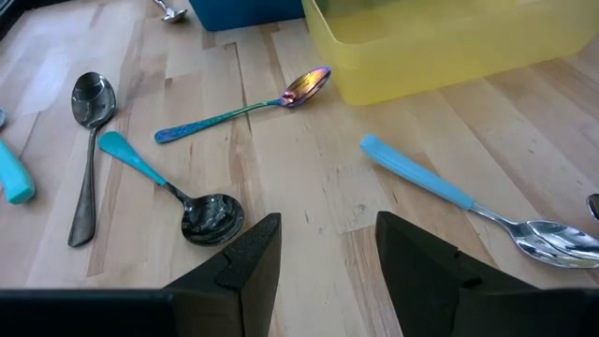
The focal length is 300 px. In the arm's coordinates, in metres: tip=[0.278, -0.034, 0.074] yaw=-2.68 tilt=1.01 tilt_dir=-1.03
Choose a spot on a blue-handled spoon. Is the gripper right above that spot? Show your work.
Blue-handled spoon: at (468, 201)
Spot straight below the gripper: (339, 295)
Error right in the image ≈ 0.091 m
Error up in the image ≈ 0.054 m
Image right, in the arm's axes = (cos(yaw), sin(yaw)) = (cos(-2.68), sin(-2.68)) = (-0.895, -0.445)
Image up, in the arm's axes = (-sin(yaw), cos(yaw)) = (0.445, -0.895)
Move = error right * image right + error up * image up = 0.091 * (-0.895, -0.445) + 0.054 * (0.445, -0.895) = (-0.057, -0.089) m
New position = tip + move = (0.278, -0.034) + (-0.057, -0.089) = (0.221, -0.123) m
Length of the move = sqrt((-0.057)^2 + (-0.089)^2) = 0.106 m
Lined up (within 0.02 m)? 0.106 >= 0.02, so no
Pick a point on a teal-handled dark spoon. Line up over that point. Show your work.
Teal-handled dark spoon: at (173, 192)
Spot straight below the gripper: (339, 295)
Error right in the image ≈ -0.123 m
Error up in the image ≈ 0.081 m
Image right, in the arm's axes = (cos(yaw), sin(yaw)) = (cos(-2.68), sin(-2.68)) = (-0.895, -0.445)
Image up, in the arm's axes = (-sin(yaw), cos(yaw)) = (0.445, -0.895)
Move = error right * image right + error up * image up = -0.123 * (-0.895, -0.445) + 0.081 * (0.445, -0.895) = (0.146, -0.018) m
New position = tip + move = (0.278, -0.034) + (0.146, -0.018) = (0.424, -0.052) m
Length of the move = sqrt(0.146^2 + (-0.018)^2) = 0.147 m
Lined up to begin with (within 0.02 m)? 0.147 >= 0.02, so no
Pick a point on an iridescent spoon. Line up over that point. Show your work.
Iridescent spoon: at (303, 87)
Spot straight below the gripper: (339, 295)
Error right in the image ≈ -0.018 m
Error up in the image ≈ 0.181 m
Image right, in the arm's axes = (cos(yaw), sin(yaw)) = (cos(-2.68), sin(-2.68)) = (-0.895, -0.445)
Image up, in the arm's axes = (-sin(yaw), cos(yaw)) = (0.445, -0.895)
Move = error right * image right + error up * image up = -0.018 * (-0.895, -0.445) + 0.181 * (0.445, -0.895) = (0.097, -0.154) m
New position = tip + move = (0.278, -0.034) + (0.097, -0.154) = (0.375, -0.188) m
Length of the move = sqrt(0.097^2 + (-0.154)^2) = 0.182 m
Lined up to begin with (within 0.02 m)? 0.182 >= 0.02, so no
